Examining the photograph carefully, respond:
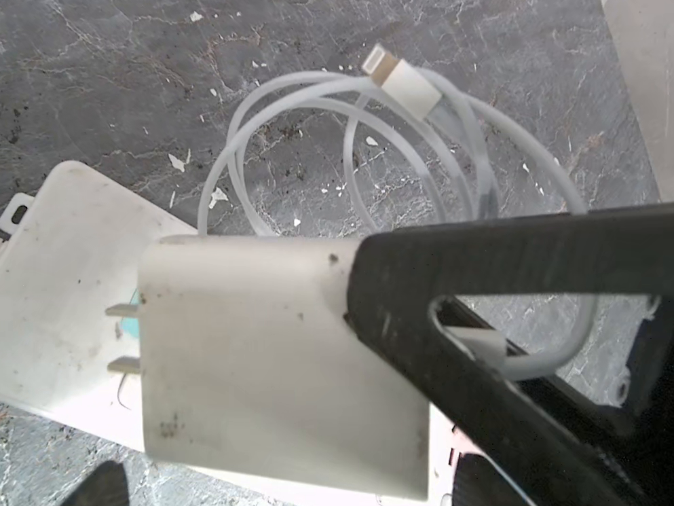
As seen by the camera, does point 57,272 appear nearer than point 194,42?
Yes

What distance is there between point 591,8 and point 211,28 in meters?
0.443

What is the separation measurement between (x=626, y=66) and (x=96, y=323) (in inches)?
23.81

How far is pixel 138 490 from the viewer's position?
0.183m

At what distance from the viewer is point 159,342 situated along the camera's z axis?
8.5 cm

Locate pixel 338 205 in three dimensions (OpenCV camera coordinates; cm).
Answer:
(-0.1, -2.6, 26.4)

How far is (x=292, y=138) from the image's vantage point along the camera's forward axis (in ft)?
0.825

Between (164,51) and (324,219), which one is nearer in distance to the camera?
(164,51)

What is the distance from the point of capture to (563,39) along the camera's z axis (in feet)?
1.471

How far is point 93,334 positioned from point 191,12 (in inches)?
6.31

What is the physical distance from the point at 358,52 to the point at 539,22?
0.232 meters

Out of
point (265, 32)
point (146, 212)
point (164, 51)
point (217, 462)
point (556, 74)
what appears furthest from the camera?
point (556, 74)

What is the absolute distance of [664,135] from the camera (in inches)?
21.17

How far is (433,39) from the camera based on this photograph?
0.336 metres

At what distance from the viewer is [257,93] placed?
9.12 inches

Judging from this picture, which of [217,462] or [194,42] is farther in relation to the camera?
[194,42]

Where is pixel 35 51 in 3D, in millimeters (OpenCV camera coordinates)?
(-129, -81, 179)

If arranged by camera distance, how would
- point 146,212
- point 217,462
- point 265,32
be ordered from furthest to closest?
point 265,32, point 146,212, point 217,462

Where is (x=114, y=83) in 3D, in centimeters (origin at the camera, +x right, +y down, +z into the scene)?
(-10.3, -7.3, 19.7)

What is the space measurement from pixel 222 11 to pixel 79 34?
7.6 centimetres

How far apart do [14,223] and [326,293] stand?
0.504 feet

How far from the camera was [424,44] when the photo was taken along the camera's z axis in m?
0.330

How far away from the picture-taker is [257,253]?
83 millimetres
